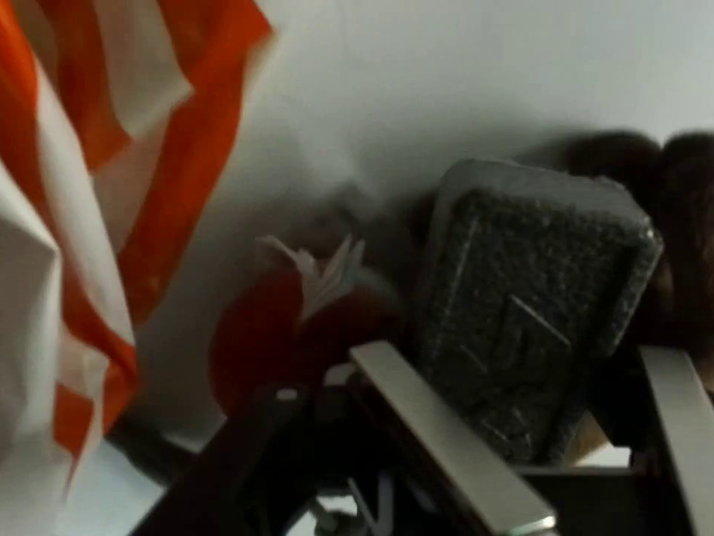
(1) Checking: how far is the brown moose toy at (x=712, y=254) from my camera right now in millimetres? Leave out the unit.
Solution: 131
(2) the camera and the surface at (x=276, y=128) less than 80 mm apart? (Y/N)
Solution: N
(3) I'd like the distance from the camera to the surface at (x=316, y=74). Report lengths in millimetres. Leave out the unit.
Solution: 169
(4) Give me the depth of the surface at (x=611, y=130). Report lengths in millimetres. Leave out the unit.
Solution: 182
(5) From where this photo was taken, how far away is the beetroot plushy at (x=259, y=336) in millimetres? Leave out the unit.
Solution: 176
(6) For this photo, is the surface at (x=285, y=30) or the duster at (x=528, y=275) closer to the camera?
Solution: duster at (x=528, y=275)
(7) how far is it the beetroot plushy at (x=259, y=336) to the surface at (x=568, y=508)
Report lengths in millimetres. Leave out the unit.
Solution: 113
